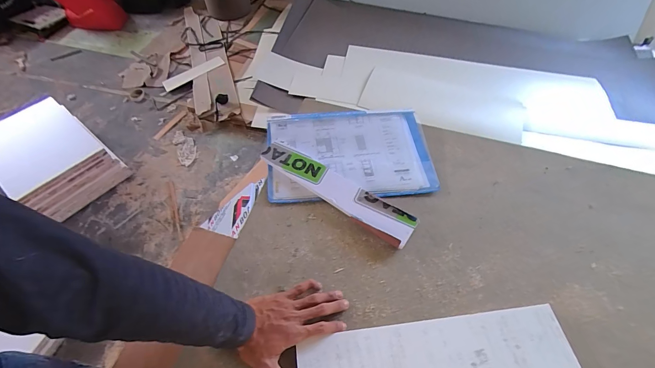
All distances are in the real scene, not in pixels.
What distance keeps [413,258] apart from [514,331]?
0.597 ft

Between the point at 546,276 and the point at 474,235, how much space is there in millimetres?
132

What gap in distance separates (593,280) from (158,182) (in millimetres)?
1657

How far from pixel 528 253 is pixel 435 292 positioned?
0.642ft

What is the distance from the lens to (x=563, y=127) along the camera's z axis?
5.936 ft

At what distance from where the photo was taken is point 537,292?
0.56m

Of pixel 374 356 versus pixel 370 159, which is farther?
pixel 370 159

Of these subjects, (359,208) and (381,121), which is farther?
(381,121)

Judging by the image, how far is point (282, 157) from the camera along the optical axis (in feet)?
2.20

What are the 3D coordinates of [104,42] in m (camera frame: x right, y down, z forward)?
(-1.612, -1.019, 2.211)

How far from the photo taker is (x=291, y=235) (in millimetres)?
594

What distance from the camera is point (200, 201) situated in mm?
1512

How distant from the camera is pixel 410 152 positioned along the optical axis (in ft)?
2.31

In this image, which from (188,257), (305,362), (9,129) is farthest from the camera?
(9,129)

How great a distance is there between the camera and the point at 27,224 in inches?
9.32

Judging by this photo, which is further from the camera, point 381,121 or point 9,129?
point 9,129

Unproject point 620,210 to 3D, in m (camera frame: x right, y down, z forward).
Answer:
(0.587, 0.052, 0.647)

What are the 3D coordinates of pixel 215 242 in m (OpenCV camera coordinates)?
(-0.207, 0.107, 0.578)

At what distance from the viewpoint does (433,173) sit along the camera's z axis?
2.222 feet

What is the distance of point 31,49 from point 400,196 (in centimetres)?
272.0

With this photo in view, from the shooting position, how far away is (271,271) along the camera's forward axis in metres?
0.56

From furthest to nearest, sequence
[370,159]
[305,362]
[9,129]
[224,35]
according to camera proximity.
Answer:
[224,35], [9,129], [370,159], [305,362]

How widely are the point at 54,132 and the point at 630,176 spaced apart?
2062mm
